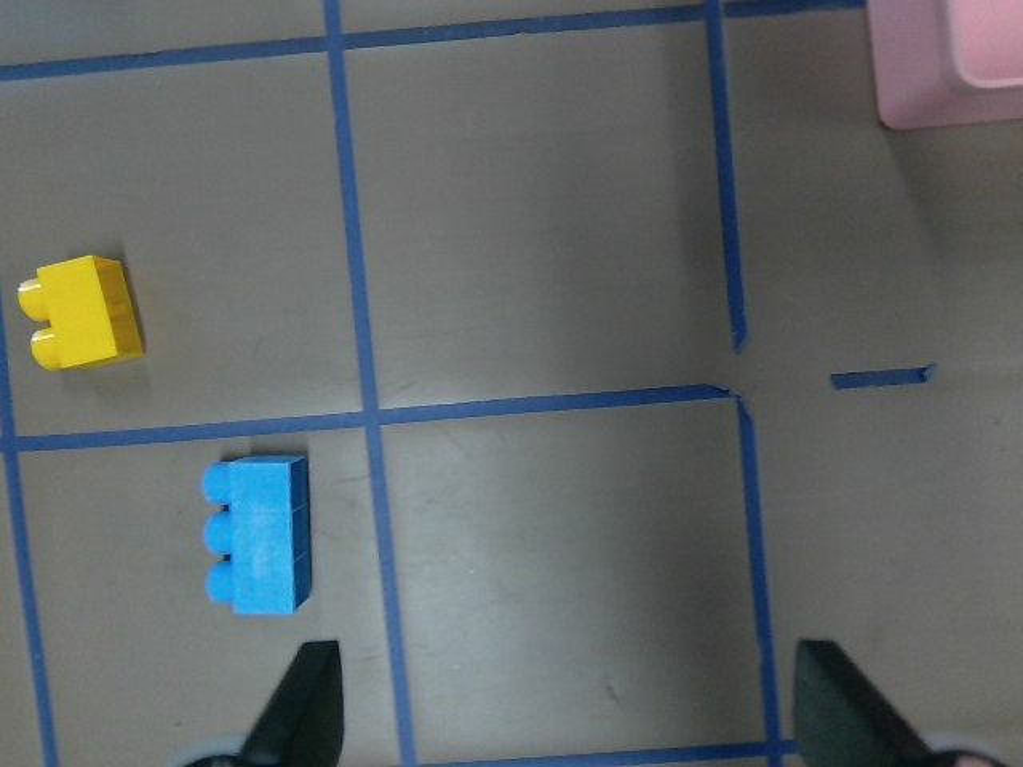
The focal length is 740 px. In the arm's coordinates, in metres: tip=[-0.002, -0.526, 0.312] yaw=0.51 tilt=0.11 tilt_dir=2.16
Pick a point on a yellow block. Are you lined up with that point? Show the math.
Yellow block: pixel (80, 294)
Going straight down, the gripper lands at: (544, 474)
Offset right in the image: about -0.279 m
Offset up in the image: about 0.117 m
Image right, in the arm's axes = (cos(yaw), sin(yaw)) = (cos(0.51), sin(0.51)) = (0.873, 0.488)
Image up, in the arm's axes = (-sin(yaw), cos(yaw)) = (-0.488, 0.873)
Move = offset right * image right + offset up * image up = -0.279 * (0.873, 0.488) + 0.117 * (-0.488, 0.873) = (-0.301, -0.034) m
New position = tip + move = (-0.002, -0.526) + (-0.301, -0.034) = (-0.303, -0.560) m
Length of the move = sqrt((-0.301)^2 + (-0.034)^2) = 0.303 m
Lined up (within 0.02 m)? 0.303 >= 0.02, so no
